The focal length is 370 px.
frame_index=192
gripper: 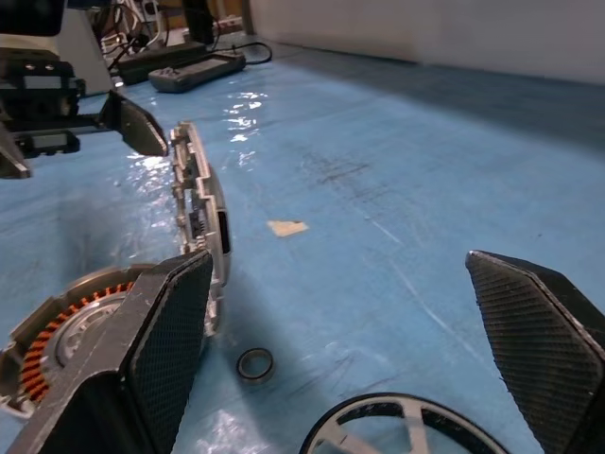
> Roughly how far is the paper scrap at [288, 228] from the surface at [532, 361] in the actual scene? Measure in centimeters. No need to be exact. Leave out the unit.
23
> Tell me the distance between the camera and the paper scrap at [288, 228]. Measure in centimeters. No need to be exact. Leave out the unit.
29
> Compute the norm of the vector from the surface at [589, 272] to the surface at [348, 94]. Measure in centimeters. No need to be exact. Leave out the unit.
45
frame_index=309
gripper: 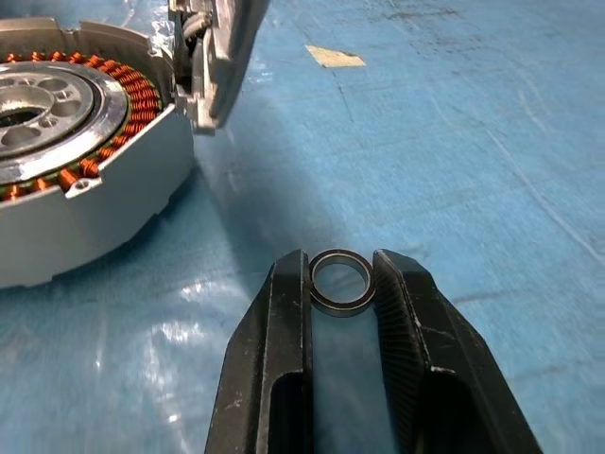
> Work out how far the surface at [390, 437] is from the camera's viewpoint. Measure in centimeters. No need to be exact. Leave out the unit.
8
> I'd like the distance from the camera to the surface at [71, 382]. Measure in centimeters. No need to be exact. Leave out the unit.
9
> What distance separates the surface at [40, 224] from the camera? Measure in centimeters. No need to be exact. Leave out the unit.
8
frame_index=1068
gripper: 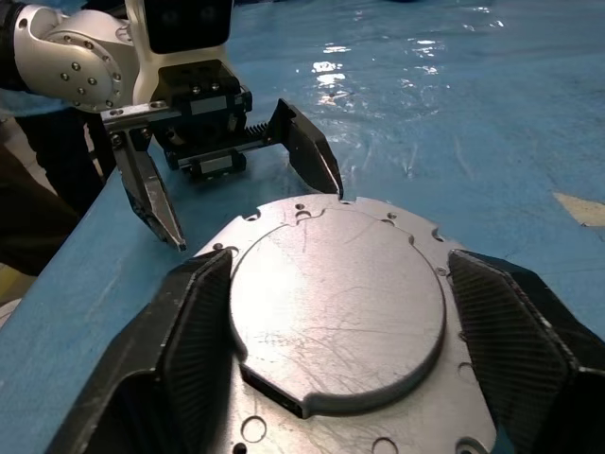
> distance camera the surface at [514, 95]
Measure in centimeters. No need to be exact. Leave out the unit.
30
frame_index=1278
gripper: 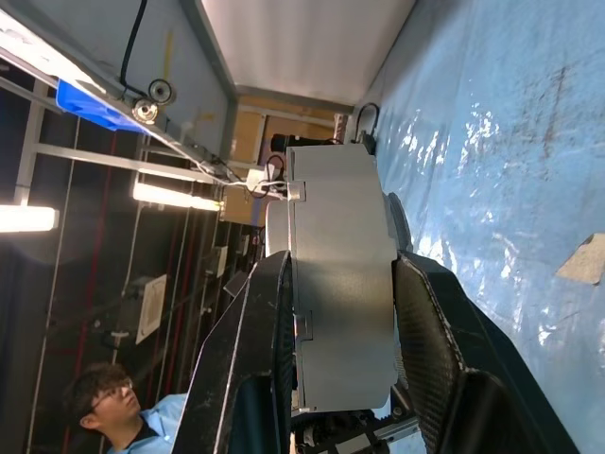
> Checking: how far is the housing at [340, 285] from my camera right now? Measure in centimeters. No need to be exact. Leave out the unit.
9
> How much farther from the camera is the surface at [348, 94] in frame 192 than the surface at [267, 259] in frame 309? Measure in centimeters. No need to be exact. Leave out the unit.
48
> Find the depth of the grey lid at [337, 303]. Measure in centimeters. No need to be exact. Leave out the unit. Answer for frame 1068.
9
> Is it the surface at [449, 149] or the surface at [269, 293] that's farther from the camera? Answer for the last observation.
surface at [449, 149]
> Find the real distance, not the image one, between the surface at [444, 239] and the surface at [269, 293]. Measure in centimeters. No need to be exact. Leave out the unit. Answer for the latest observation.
31
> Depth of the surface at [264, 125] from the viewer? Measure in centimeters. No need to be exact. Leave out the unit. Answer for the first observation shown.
51
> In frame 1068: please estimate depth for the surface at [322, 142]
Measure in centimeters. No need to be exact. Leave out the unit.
18
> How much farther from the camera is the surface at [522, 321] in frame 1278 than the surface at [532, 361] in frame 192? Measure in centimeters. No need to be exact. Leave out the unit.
15
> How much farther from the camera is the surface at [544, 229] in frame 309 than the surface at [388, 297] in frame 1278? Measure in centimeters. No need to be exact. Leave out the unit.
3
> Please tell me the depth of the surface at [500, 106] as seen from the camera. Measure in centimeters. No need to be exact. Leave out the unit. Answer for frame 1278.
30
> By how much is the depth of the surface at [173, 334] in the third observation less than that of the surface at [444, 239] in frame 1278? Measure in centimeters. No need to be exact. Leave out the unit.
29
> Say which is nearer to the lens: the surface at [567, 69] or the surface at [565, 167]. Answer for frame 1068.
surface at [565, 167]
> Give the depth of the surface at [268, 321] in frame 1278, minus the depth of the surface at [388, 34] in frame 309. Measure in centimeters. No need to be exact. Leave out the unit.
-15
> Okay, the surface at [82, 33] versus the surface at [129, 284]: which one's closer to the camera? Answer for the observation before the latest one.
surface at [129, 284]
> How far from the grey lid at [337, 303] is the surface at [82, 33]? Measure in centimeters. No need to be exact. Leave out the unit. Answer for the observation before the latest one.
25
